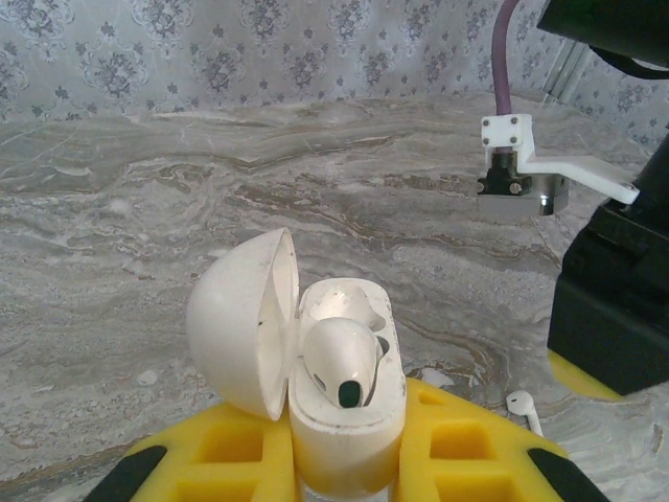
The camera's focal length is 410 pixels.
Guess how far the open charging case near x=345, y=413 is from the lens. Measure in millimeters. ~64 mm
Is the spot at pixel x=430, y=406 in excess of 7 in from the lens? No
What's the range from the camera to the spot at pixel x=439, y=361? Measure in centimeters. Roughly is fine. ~28 cm
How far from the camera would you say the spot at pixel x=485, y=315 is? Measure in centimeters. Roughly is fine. ~32 cm
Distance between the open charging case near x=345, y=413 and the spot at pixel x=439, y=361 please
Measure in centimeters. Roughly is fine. ~24 cm
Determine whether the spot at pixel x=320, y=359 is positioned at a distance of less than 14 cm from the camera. Yes
